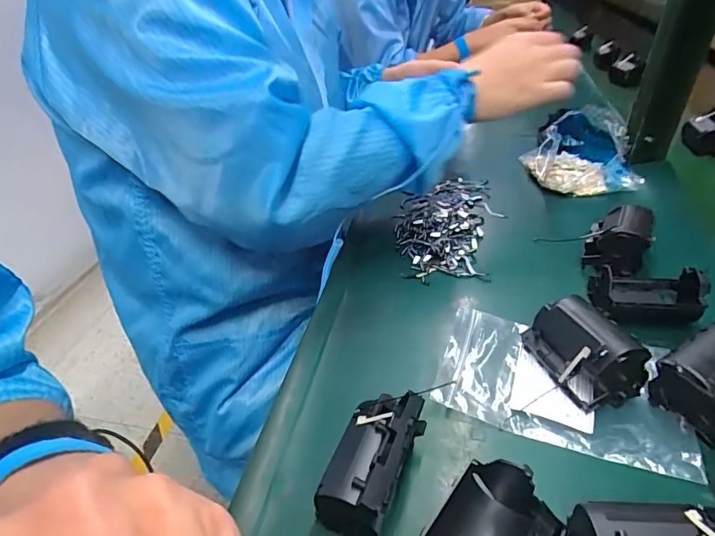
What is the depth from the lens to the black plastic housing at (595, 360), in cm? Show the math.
Opposite edges: (536, 315), (638, 395)
True size across the line of sight ≈ 8.9 cm
Size in pixels = sqrt((638 - 536)^2 + (395 - 315)^2) = 130 px
Focal length ≈ 440 px
Depth = focal length * true size / size in pixels = 440 * 8.9 / 130 = 30.1 cm
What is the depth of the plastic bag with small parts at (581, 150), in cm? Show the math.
Opposite edges: (518, 159), (625, 159)
True size across the line of sight ≈ 12.8 cm
Size in pixels = 625 - 518 = 107 px
Depth = focal length * true size / size in pixels = 440 * 12.8 / 107 = 52.6 cm
